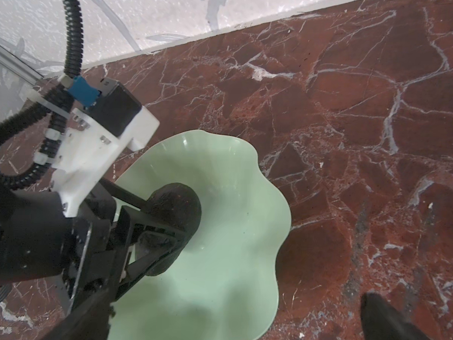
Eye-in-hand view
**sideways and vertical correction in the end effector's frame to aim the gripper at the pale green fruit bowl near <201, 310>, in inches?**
1.1 to the left, 6.4 down

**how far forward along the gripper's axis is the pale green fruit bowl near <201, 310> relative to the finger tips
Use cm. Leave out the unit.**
10.8

